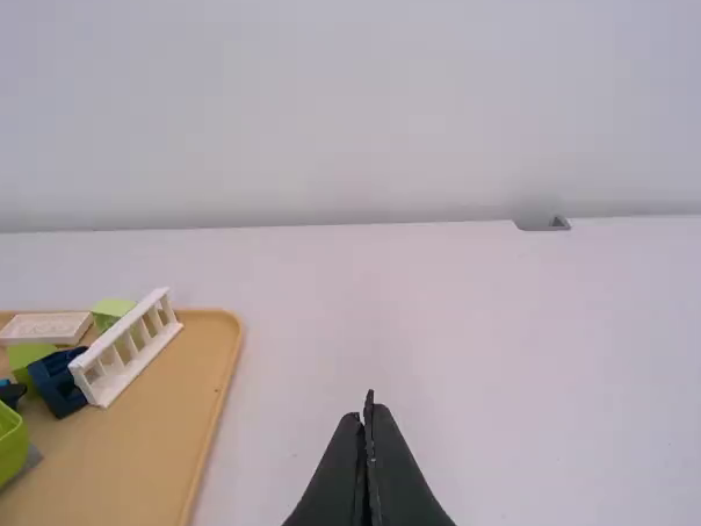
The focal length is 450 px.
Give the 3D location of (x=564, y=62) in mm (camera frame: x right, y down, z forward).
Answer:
(241, -226, 502)

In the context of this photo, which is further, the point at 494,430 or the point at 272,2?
the point at 272,2

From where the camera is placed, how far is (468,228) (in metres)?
0.557

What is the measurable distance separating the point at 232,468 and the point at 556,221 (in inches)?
19.26

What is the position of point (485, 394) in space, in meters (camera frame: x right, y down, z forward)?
(0.101, 0.098, 0.335)

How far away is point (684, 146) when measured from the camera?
1.829 ft

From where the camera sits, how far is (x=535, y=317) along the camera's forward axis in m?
0.408

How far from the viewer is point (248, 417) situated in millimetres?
323

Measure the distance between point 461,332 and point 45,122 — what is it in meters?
0.514

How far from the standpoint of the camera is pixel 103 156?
54.6 centimetres

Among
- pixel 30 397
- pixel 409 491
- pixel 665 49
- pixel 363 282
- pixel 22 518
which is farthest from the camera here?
pixel 665 49

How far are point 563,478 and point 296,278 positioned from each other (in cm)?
29.5

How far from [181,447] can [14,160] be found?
0.451m

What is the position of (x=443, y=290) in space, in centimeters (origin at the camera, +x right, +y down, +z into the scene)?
(9.2, 2.8, 44.6)

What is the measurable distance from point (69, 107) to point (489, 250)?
500 mm

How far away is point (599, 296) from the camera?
0.434 meters

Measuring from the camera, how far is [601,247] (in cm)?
51.0

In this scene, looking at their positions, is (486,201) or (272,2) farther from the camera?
(486,201)

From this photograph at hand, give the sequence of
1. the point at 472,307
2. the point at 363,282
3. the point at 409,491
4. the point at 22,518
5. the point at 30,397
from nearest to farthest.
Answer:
1. the point at 409,491
2. the point at 22,518
3. the point at 30,397
4. the point at 472,307
5. the point at 363,282

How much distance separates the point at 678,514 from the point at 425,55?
1.509 ft

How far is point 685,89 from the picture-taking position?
1.713ft

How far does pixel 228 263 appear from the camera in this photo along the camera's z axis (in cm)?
49.6

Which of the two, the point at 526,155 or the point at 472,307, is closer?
the point at 472,307
